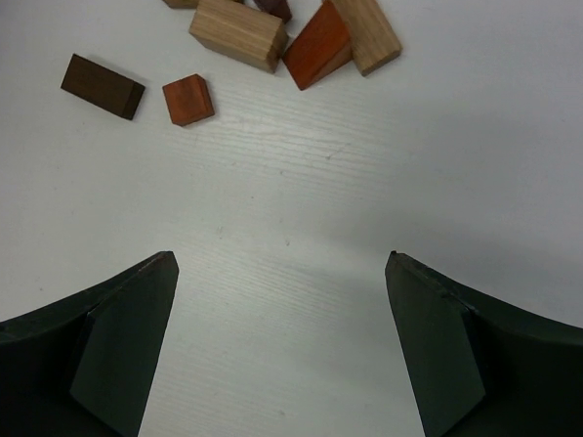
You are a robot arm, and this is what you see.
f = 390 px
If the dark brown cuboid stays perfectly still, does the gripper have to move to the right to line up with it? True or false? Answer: False.
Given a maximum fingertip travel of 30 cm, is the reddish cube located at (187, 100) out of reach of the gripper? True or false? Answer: False.
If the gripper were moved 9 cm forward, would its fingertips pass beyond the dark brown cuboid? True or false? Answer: False.
